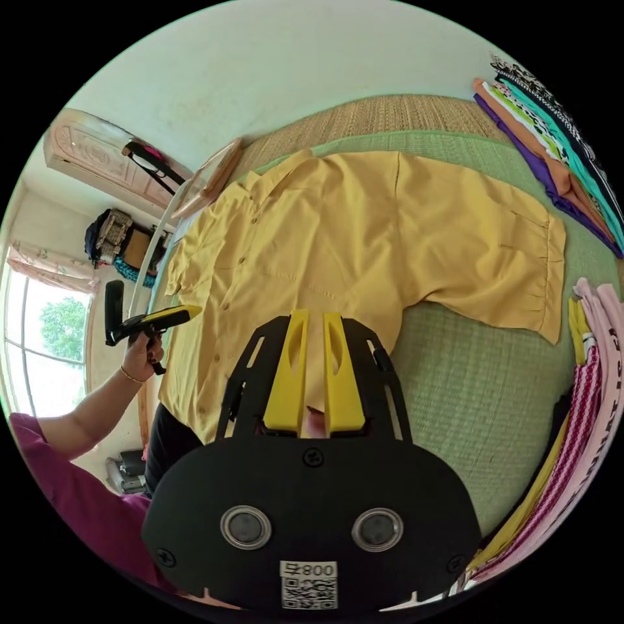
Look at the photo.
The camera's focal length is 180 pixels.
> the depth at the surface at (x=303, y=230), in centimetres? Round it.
33 cm
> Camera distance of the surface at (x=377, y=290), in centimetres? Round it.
25 cm
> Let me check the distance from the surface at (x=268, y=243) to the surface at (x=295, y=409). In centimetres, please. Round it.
37 cm
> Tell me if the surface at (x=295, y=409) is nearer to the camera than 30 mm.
No
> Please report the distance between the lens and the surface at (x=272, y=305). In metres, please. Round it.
0.34 m
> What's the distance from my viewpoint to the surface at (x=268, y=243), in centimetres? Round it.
37 cm
